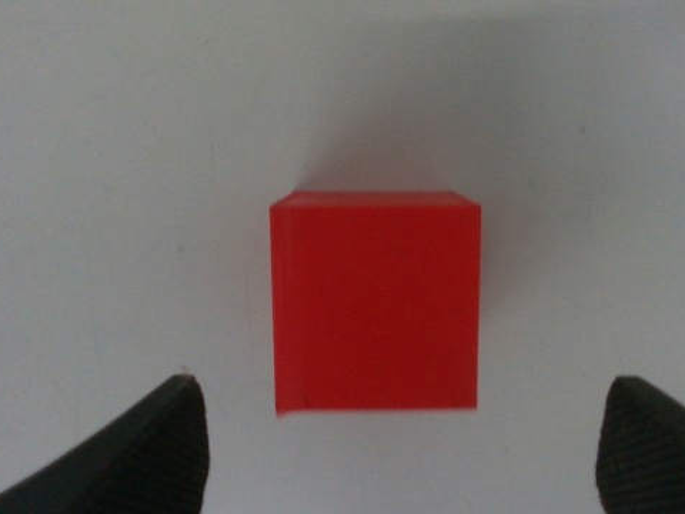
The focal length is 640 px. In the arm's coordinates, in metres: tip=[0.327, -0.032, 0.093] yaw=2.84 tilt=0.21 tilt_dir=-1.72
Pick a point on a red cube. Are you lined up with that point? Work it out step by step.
Red cube: at (376, 303)
Going straight down, the gripper lands at: (401, 367)
Error right in the picture ~ -0.007 m
Error up in the picture ~ 0.016 m
Picture right, in the arm's axes = (cos(yaw), sin(yaw)) = (cos(2.84), sin(2.84)) = (-0.955, 0.297)
Picture up, in the arm's axes = (-sin(yaw), cos(yaw)) = (-0.297, -0.955)
Move = error right * picture right + error up * picture up = -0.007 * (-0.955, 0.297) + 0.016 * (-0.297, -0.955) = (0.002, -0.017) m
Goal = tip + move = (0.327, -0.032) + (0.002, -0.017) = (0.329, -0.049) m
Distance to move = sqrt(0.002**2 + (-0.017)**2) = 0.017 m
Lined up (within 0.02 m)? 0.017 < 0.02, so yes
